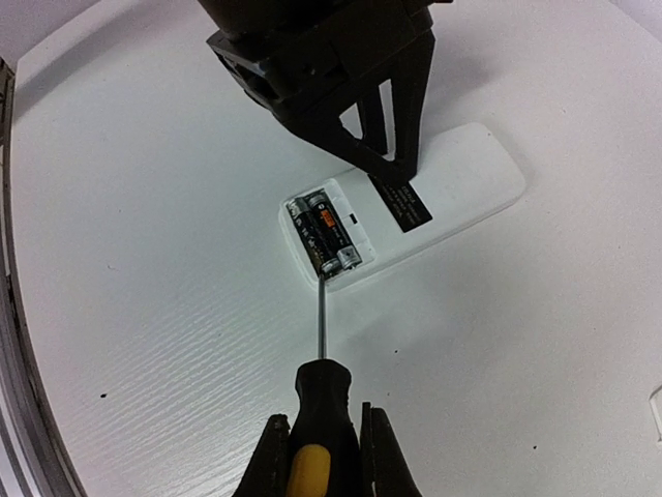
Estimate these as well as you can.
**Give an estimate of the distance between the point at <325, 274> and the point at <87, 300>. (in cm)**
15.1 centimeters

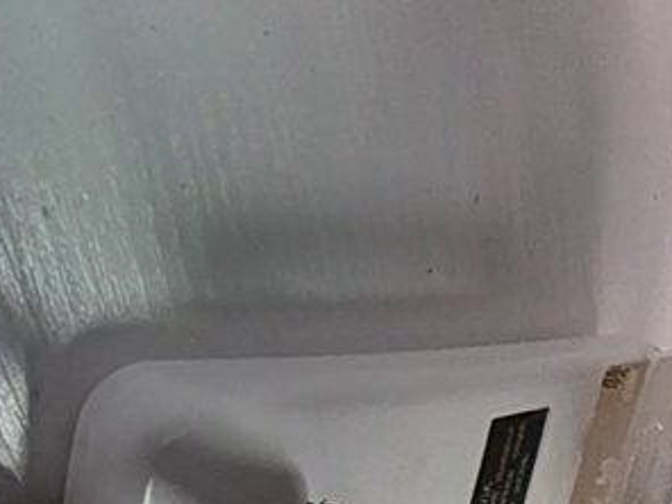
**Give an estimate of the distance between the point at <141, 477> and the point at <275, 269>. (in cm)**
3.8 centimeters

